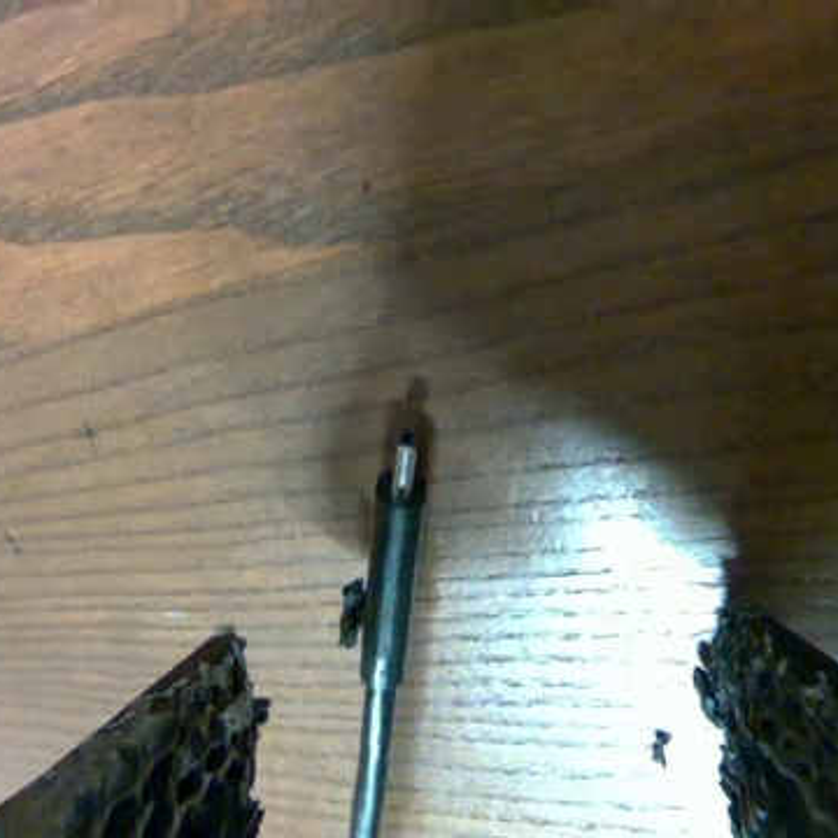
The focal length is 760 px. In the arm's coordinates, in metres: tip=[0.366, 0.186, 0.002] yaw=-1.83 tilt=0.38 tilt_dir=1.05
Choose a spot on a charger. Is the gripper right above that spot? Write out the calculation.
Charger: at (389, 608)
Where the gripper would land: (501, 626)
Offset right in the picture ≈ -0.015 m
Offset up in the picture ≈ 0.002 m
Picture right, in the arm's axes = (cos(yaw), sin(yaw)) = (cos(-1.83), sin(-1.83)) = (-0.256, -0.967)
Picture up, in the arm's axes = (-sin(yaw), cos(yaw)) = (0.967, -0.256)
Move = offset right × picture right + offset up × picture up = -0.015 × (-0.256, -0.967) + 0.002 × (0.967, -0.256) = (0.006, 0.014) m
Goal = tip + move = (0.366, 0.186) + (0.006, 0.014) = (0.372, 0.200) m
Distance to move = √(0.006² + 0.014²) = 0.015 m
Lined up (within 0.02 m)? 0.015 < 0.02, so yes
